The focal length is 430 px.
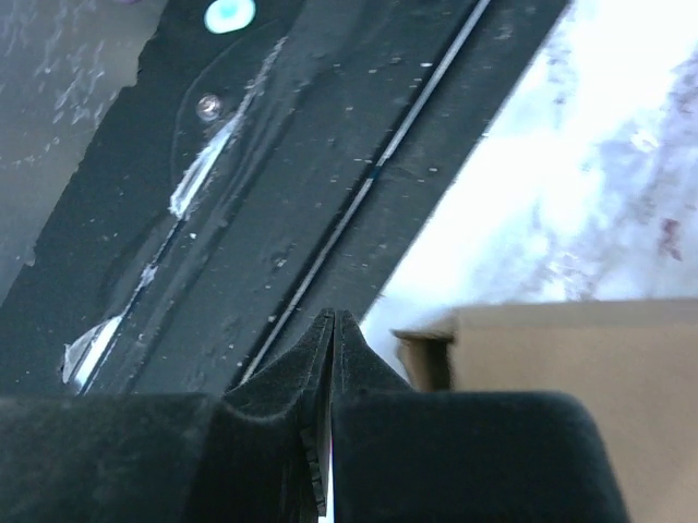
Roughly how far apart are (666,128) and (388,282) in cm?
11.6

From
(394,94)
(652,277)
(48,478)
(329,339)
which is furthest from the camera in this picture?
(394,94)

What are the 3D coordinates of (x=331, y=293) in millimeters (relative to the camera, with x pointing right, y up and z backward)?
(-9, -12, -180)

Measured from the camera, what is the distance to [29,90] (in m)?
0.213

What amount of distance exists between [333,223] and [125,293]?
4.08 inches

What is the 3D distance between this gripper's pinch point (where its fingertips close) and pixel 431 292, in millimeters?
43

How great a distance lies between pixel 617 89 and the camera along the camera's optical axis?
0.515 feet

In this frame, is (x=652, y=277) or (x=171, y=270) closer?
(x=652, y=277)

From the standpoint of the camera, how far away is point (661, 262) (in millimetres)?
152

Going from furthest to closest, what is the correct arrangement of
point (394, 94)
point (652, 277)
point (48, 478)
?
1. point (394, 94)
2. point (652, 277)
3. point (48, 478)

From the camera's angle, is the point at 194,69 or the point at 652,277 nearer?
the point at 652,277

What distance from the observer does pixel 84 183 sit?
8.05 inches

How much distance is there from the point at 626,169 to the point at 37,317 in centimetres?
26.9

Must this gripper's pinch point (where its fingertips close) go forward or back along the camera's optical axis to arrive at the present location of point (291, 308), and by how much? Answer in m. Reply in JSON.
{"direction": "forward", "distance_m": 0.037}

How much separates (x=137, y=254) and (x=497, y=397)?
0.199 meters

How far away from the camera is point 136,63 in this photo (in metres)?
0.200

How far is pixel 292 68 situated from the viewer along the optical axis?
184 mm

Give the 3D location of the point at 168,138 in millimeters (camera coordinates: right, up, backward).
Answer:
(-84, 58, -195)

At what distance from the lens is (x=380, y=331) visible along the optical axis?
0.568 ft

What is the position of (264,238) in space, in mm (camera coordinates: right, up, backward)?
(-38, 12, -186)

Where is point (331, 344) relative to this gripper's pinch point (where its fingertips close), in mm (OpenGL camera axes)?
(0, -1, 39)

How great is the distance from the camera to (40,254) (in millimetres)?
209

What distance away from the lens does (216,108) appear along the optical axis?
0.190m

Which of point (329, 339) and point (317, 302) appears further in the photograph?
point (317, 302)

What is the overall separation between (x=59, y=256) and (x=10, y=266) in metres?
0.030

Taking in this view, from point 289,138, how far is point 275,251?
0.160 feet

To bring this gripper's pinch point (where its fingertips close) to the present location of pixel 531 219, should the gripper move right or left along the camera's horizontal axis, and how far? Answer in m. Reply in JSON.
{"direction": "right", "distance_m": 0.074}
